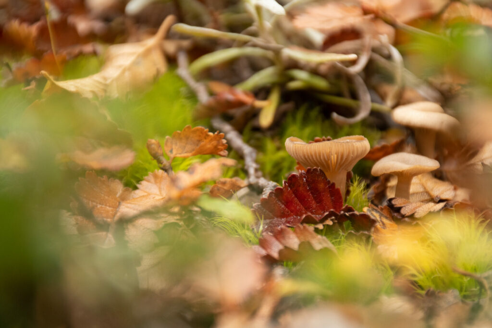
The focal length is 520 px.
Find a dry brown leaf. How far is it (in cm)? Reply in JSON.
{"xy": [121, 68], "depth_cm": 15.5}
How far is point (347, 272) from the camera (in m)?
0.09
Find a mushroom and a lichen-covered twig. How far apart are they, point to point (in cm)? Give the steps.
Mushroom: pixel (330, 155), depth ~ 11.7 cm
Lichen-covered twig: pixel (227, 130), depth ~ 15.7 cm
Difference across the image ~ 2.6 cm
Depth difference = 15.7 - 11.7 = 4.0 cm
Straight-line distance = sqrt(difference across the image**2 + depth difference**2) = sqrt(2.6**2 + 4.0**2) = 4.8 cm
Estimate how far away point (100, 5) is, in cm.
19.8
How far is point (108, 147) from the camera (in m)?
0.12
